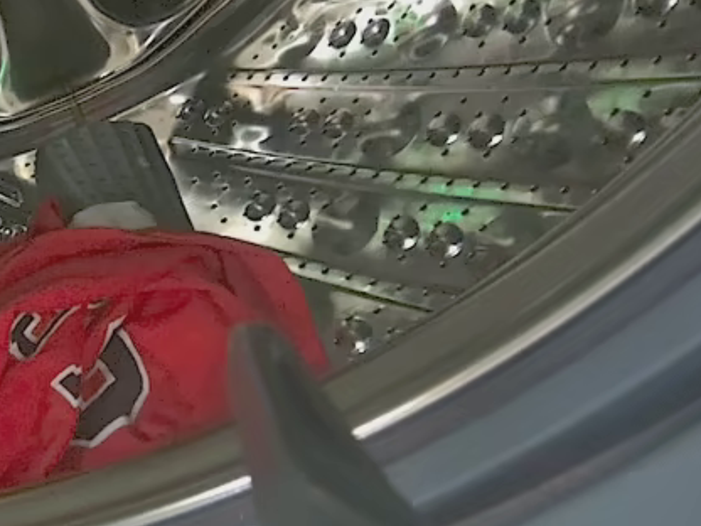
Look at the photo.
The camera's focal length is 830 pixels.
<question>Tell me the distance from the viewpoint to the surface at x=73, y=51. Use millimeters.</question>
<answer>438</answer>
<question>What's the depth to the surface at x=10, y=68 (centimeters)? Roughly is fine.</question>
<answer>43</answer>
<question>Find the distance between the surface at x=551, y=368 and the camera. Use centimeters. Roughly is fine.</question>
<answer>20</answer>
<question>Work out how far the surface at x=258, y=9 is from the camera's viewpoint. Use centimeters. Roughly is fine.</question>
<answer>44</answer>
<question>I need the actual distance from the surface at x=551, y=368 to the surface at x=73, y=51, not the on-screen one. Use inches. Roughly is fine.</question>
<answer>13</answer>
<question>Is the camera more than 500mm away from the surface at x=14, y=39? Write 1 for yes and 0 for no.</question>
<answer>0</answer>
